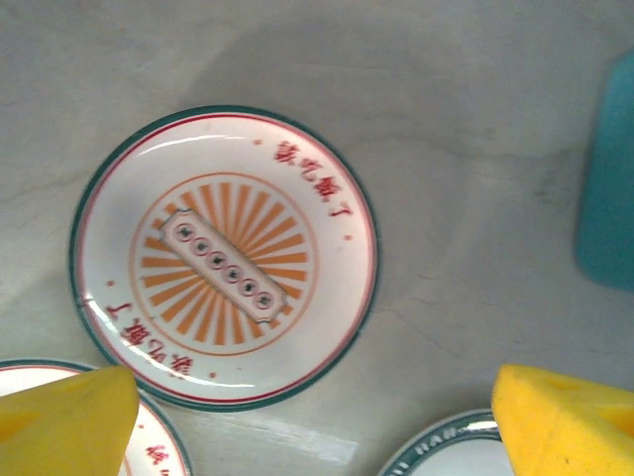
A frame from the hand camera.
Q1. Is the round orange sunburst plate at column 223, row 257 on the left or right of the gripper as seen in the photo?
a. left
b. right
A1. a

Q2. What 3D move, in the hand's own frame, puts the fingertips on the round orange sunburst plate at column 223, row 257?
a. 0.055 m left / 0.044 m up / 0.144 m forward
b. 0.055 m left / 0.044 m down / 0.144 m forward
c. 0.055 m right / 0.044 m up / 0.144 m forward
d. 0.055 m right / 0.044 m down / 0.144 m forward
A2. b

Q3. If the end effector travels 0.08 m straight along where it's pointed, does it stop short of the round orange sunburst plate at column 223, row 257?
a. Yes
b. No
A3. a

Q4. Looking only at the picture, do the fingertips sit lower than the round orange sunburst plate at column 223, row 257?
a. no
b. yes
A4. b

